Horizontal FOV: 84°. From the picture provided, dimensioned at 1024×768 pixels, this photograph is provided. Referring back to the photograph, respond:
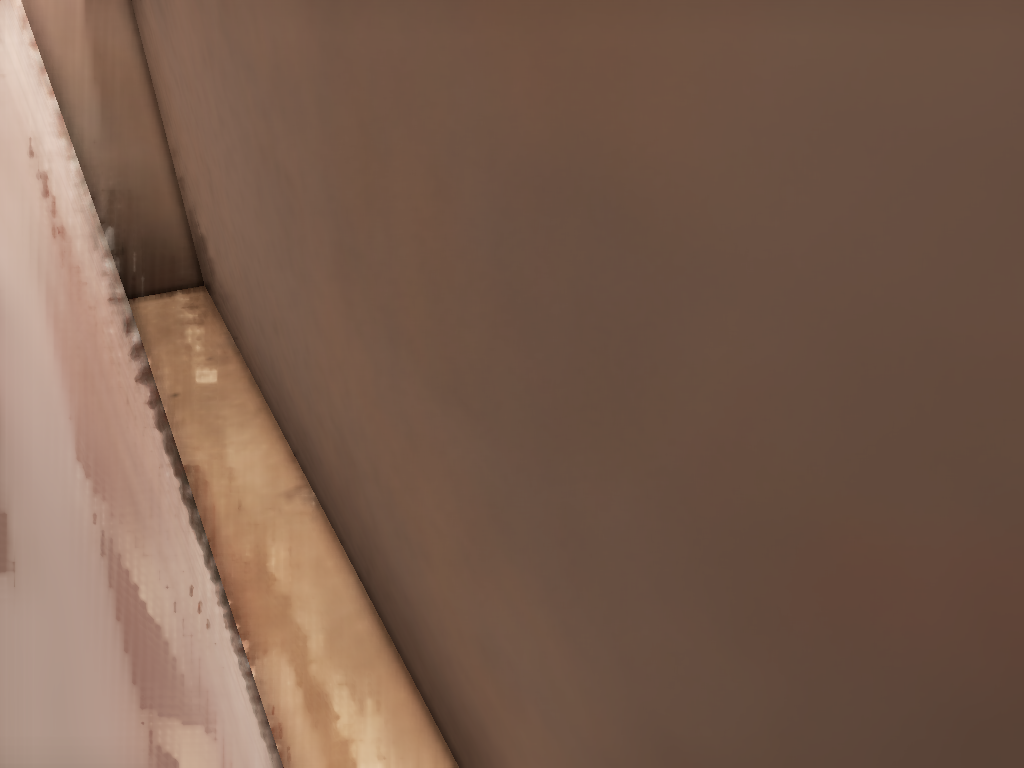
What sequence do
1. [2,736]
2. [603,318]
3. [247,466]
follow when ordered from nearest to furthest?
[2,736] → [603,318] → [247,466]

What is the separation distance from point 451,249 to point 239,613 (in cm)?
103.5

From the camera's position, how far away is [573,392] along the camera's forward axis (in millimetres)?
393

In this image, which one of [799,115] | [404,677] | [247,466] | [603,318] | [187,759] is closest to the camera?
[187,759]

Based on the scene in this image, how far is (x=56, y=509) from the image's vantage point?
90 mm

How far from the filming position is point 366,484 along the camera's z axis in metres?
0.955

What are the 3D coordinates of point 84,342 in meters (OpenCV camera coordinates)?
(-0.158, -0.015, 0.210)

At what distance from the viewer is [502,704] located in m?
0.705

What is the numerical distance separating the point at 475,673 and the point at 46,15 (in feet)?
6.423

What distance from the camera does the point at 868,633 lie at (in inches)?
10.19

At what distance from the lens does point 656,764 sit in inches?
17.49

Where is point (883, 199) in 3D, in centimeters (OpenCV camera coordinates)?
(13.4, -6.6, 20.4)

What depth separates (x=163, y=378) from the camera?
170.1 centimetres

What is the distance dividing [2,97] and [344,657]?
111.5 centimetres

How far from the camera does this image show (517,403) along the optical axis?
0.461 m

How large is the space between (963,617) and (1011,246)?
143mm

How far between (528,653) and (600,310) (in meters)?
0.409

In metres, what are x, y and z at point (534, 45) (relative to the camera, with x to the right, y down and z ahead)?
(0.013, -0.195, 0.327)

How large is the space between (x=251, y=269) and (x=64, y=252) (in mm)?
1087

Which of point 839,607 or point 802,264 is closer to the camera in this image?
point 802,264

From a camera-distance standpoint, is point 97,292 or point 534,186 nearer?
point 534,186

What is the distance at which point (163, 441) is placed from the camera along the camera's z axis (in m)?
0.661

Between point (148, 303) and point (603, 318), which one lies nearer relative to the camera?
point (603, 318)
